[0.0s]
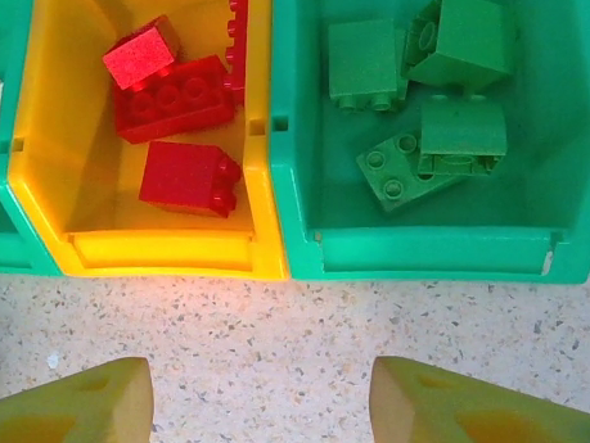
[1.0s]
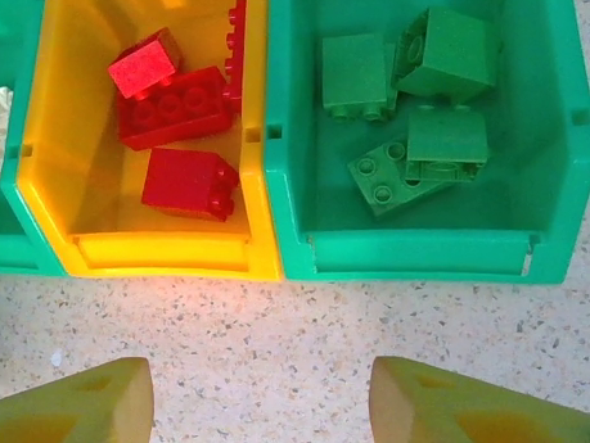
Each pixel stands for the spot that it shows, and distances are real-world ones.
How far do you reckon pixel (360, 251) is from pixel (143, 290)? About 13.7 centimetres apart.
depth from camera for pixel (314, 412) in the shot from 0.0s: 25.1 centimetres, roughly.
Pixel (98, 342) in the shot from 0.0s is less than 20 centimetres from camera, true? No
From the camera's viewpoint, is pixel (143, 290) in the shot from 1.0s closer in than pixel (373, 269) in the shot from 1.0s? No
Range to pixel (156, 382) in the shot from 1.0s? Looks like 27.9 centimetres.
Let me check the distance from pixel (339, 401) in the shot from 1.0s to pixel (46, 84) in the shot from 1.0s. I get 21.5 centimetres.
